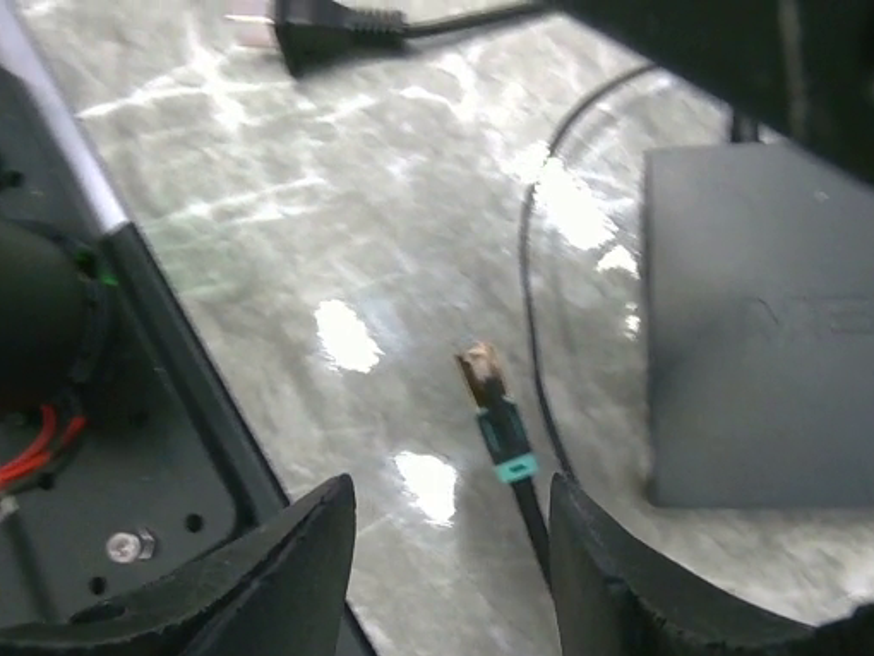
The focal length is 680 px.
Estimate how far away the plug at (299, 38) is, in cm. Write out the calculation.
True size: about 5.8 cm
Edges: (237, 38), (405, 38)
Apparent size = 405 - 237 = 168 px
Distance = focal length * true size / apparent size = 680 * 5.8 / 168 = 23.5 cm
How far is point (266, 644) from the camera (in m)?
0.088
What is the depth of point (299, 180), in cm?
23.0
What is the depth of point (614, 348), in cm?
20.9
